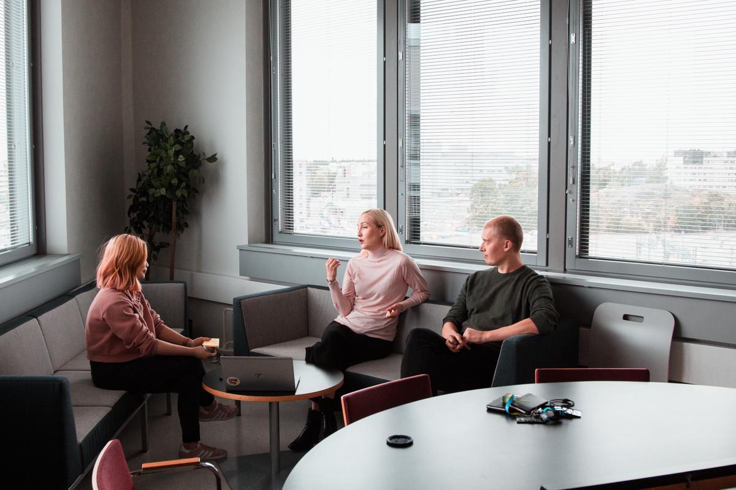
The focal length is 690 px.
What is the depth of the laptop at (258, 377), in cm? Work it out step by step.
Endpoints: (221, 375), (294, 375)
True span: about 35.3 cm
Apparent span = 294 - 221 = 73 px
Distance = focal length * true span / apparent span = 690 * 35.3 / 73 = 333.7 cm
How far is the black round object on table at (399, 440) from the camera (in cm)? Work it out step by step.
Endpoints: (386, 441), (413, 441)
True span: about 7.8 cm
Apparent span = 413 - 386 = 27 px
Distance = focal length * true span / apparent span = 690 * 7.8 / 27 = 199.3 cm
